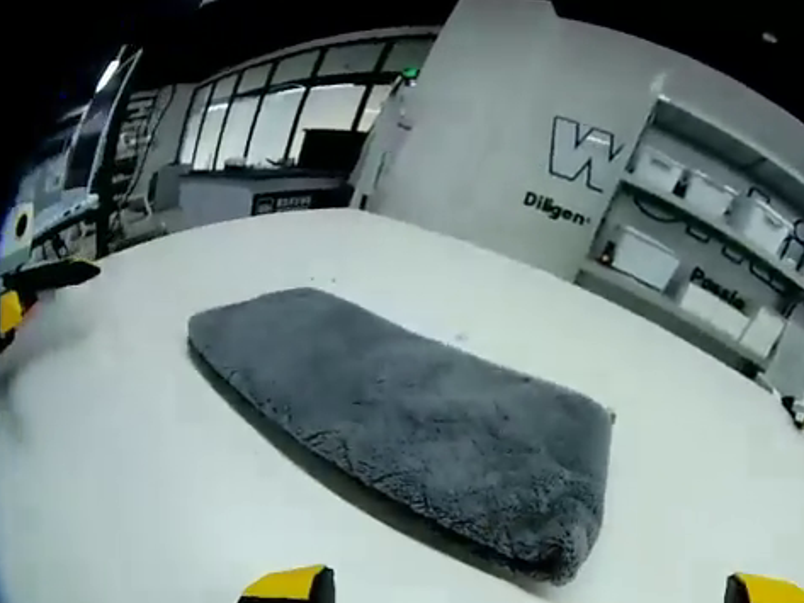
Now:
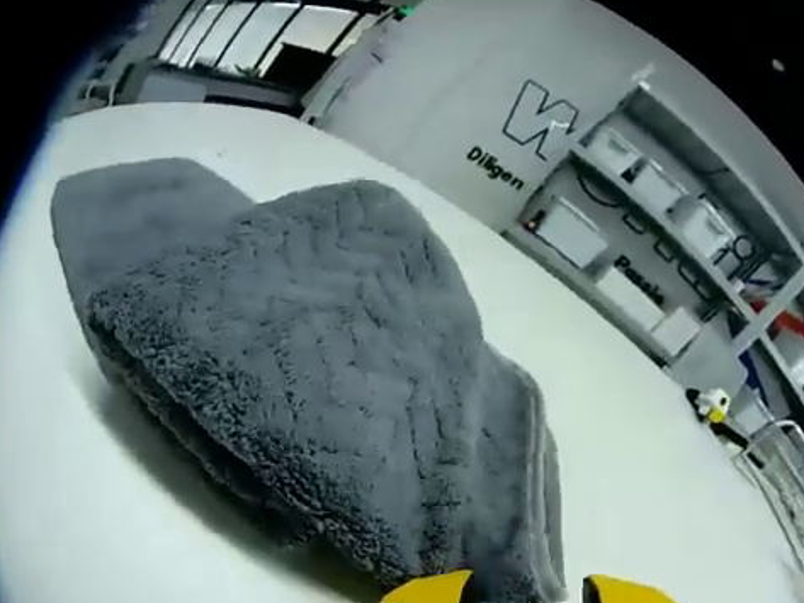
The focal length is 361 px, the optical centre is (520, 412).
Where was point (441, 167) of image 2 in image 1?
[503, 218]
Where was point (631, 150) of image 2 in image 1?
[673, 165]
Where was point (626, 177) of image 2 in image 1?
[677, 192]
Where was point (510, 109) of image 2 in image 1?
[549, 148]
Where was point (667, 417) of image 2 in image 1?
[768, 436]
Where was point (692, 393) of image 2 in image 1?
[788, 400]
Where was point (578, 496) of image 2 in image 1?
[712, 528]
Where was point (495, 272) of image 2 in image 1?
[604, 340]
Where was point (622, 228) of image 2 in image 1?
[688, 240]
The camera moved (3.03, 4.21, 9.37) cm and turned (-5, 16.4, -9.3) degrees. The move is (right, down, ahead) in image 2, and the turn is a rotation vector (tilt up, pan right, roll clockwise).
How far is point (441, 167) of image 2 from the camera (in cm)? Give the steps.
Same point in image 1: (503, 218)
Lens distortion: too large to triangulate
Depth by eye ≈ 200.9 cm
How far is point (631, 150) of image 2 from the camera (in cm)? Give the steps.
Same point in image 1: (673, 165)
Lens distortion: too large to triangulate
Depth by eye ≈ 153.3 cm
